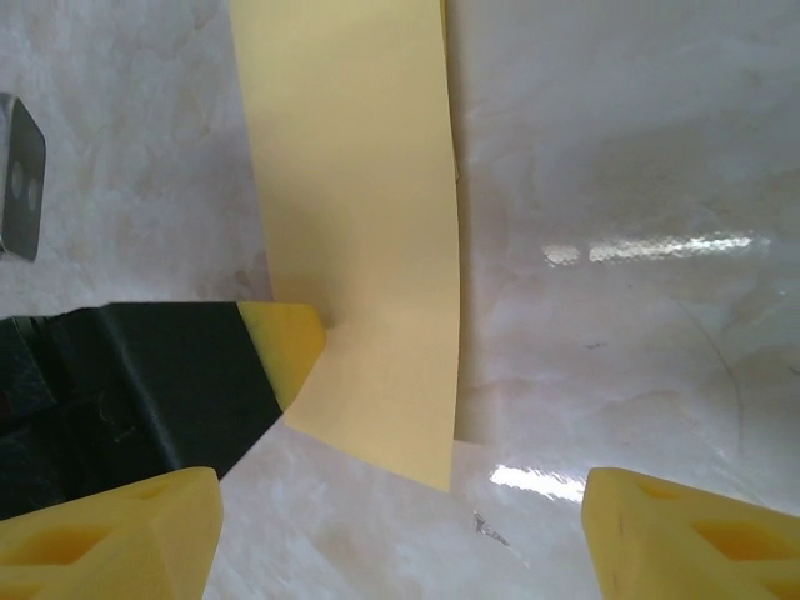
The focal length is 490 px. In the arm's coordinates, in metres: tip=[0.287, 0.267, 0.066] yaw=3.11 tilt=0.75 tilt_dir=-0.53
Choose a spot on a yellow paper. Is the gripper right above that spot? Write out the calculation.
Yellow paper: pixel (343, 75)
Going straight down, the gripper lands at: (532, 412)
Gap right in the picture ≈ -0.068 m
Gap up in the picture ≈ 0.104 m
Picture right, in the arm's axes = (cos(yaw), sin(yaw)) = (cos(3.11), sin(3.11)) = (-1.000, 0.032)
Picture up, in the arm's axes = (-sin(yaw), cos(yaw)) = (-0.032, -1.000)
Move = gap right × picture right + gap up × picture up = -0.068 × (-1.000, 0.032) + 0.104 × (-0.032, -1.000) = (0.065, -0.106) m
New position = tip + move = (0.287, 0.267) + (0.065, -0.106) = (0.352, 0.161) m
Length of the move = √(0.065² + (-0.106)²) = 0.124 m
Lined up (within 0.02 m)? 0.124 ≥ 0.02, so no
